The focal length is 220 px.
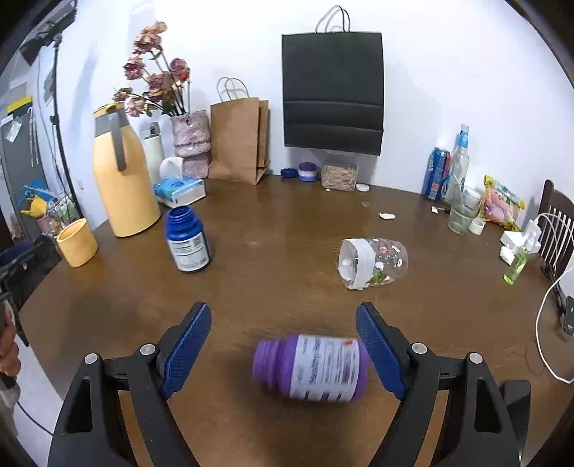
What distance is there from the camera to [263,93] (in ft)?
1.861

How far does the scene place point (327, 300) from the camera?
0.291m

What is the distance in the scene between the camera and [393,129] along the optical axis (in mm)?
531

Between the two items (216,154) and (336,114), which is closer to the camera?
(336,114)

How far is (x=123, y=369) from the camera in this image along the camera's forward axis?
5.6cm

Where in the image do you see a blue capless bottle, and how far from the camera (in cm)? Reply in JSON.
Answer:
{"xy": [187, 240], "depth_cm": 30.0}

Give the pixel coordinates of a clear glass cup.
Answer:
(373, 263)

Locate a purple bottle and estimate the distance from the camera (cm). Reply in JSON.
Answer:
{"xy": [311, 366], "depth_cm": 15.8}

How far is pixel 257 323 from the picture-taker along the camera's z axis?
0.263 metres

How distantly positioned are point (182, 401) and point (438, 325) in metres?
0.337

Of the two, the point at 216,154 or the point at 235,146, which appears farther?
the point at 216,154

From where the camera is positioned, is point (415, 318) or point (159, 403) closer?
point (159, 403)

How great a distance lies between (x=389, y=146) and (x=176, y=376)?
0.709m

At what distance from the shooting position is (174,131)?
58.4cm

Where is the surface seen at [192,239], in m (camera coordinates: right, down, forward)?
(-0.134, -0.006, 0.306)

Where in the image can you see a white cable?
(549, 287)

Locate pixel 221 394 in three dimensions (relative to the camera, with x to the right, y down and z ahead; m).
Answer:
(-0.066, 0.158, 0.186)

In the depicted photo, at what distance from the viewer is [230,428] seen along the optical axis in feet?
0.508

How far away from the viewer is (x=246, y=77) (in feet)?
1.774

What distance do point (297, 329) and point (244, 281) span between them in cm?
11.2

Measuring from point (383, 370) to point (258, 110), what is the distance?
64.7cm
